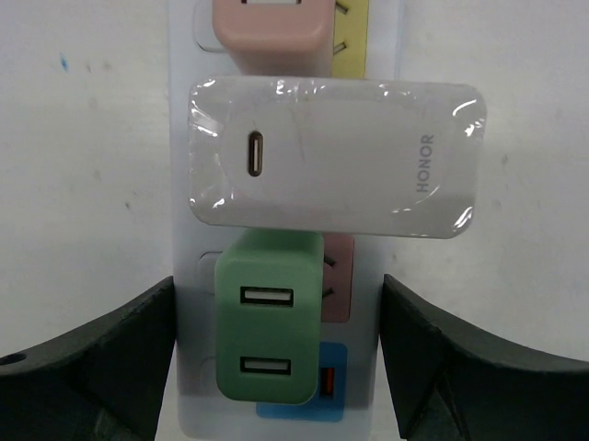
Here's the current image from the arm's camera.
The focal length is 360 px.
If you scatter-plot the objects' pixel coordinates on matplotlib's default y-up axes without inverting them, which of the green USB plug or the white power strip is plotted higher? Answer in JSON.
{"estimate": "the white power strip"}
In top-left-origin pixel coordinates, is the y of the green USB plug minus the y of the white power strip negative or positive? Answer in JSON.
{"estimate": "negative"}
